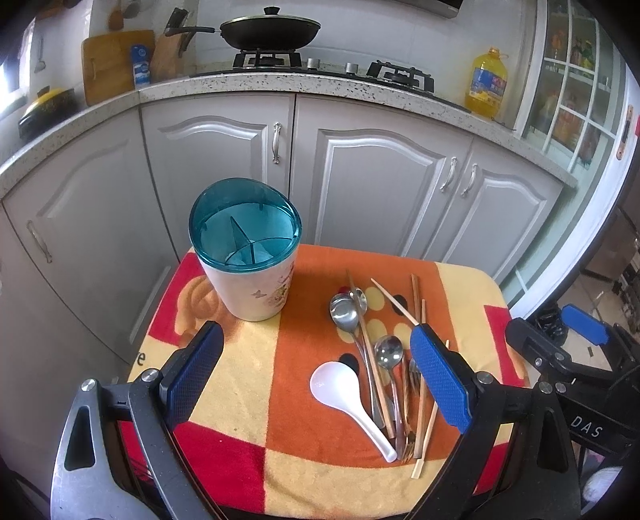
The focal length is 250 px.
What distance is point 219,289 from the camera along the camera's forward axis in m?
0.260

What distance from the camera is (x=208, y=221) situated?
10.46 inches

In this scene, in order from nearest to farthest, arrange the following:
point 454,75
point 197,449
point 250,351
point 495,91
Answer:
point 197,449 < point 250,351 < point 495,91 < point 454,75

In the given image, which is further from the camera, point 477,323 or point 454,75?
point 454,75

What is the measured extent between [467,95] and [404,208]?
27.25 inches

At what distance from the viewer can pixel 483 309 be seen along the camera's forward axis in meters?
0.359

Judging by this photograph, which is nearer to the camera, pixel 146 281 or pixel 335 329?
pixel 335 329

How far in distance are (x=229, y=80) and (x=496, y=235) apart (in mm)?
904

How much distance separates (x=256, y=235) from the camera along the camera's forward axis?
1.000 ft

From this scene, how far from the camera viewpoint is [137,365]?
0.770 ft

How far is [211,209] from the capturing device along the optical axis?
10.52 inches

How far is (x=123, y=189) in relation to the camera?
50.5 cm

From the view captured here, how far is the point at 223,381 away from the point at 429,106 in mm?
623

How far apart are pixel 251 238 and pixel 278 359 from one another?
15.4 cm

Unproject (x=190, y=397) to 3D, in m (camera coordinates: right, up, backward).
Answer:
(-0.047, -0.051, -0.074)

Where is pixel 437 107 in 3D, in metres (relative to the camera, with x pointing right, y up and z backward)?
(0.267, 0.343, -0.420)

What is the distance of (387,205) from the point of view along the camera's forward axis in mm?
653

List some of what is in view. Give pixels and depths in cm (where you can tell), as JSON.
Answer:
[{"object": "white ceramic spoon", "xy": [348, 396], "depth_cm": 24.8}, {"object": "utensil holder", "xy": [248, 264]}]
